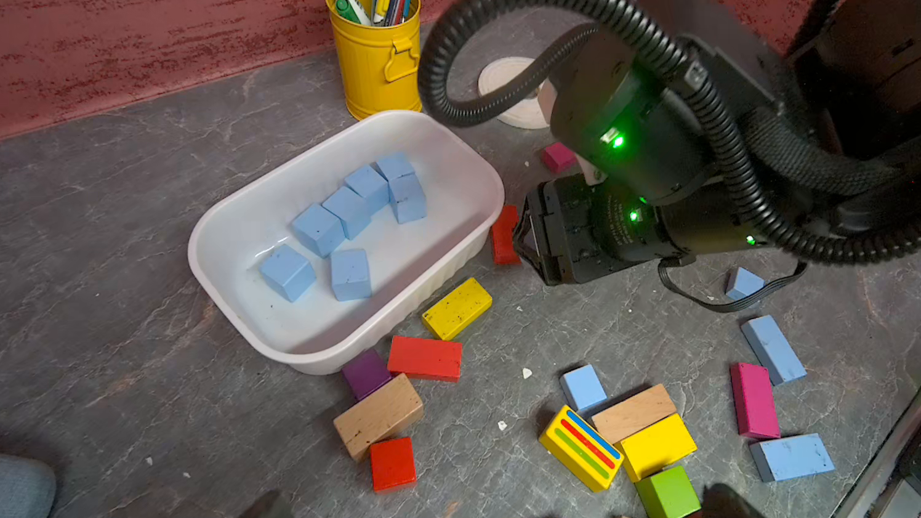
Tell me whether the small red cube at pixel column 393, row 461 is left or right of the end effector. Left
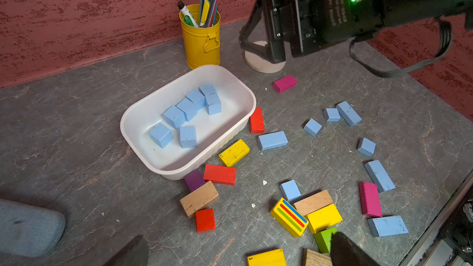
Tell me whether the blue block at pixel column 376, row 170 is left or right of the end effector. Right
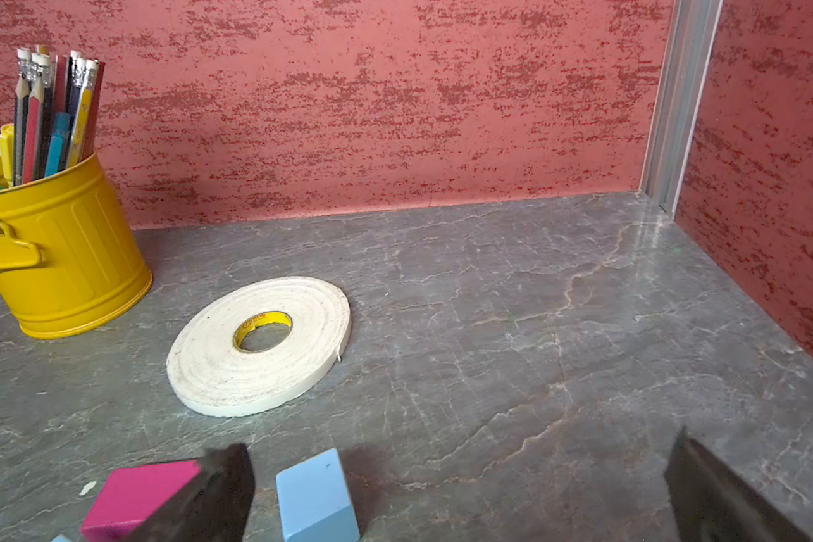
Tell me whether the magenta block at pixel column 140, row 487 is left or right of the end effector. Left
